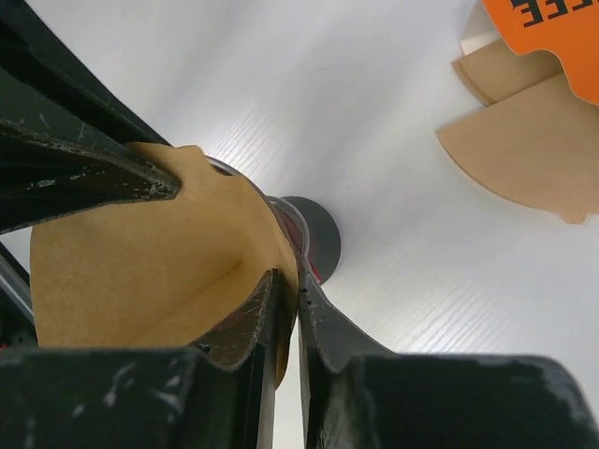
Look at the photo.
**Question:** left/right distance from the fingertips to the brown paper coffee filter at column 140, row 273
Measure in cm. Round it. Tell me briefly.
**Answer:** It's 7 centimetres left.

**Question:** Determine whether the orange pack at column 562, row 27 is within 60 centimetres of the end-effector fingertips.
**Answer:** yes

**Question:** How far away from the viewer does the brown paper coffee filter at column 140, row 273 sit? Measure in cm. Round it. Tell me briefly.
**Answer:** About 17 centimetres from the camera.

